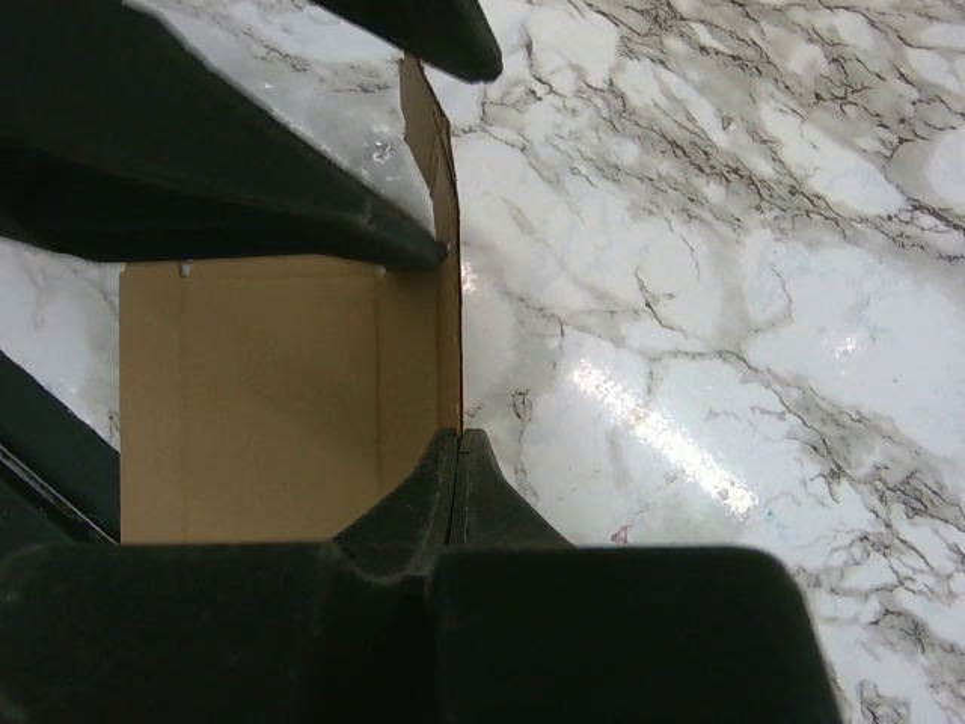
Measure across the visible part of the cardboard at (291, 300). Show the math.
Physical span ≈ 13.5 cm
Edges: (121, 300), (459, 300)
Span in the image = 459 − 121 = 338 px
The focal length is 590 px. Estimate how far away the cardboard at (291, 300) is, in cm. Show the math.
Distance = focal length × physical span ÷ span in the image = 590 × 13.5 ÷ 338 = 23.6 cm
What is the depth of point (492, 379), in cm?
24.7
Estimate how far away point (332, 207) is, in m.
0.105
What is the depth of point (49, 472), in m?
0.241
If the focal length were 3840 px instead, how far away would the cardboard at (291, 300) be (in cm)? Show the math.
Distance = focal length × physical span ÷ span in the image = 3840 × 13.5 ÷ 338 = 153.4 cm
